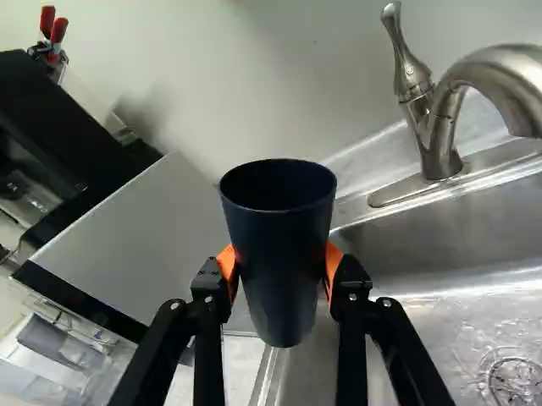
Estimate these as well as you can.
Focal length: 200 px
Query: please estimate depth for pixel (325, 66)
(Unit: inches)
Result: 15.0 inches
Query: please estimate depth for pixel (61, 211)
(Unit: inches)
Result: 12.9 inches
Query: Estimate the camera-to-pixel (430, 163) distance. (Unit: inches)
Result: 12.8 inches
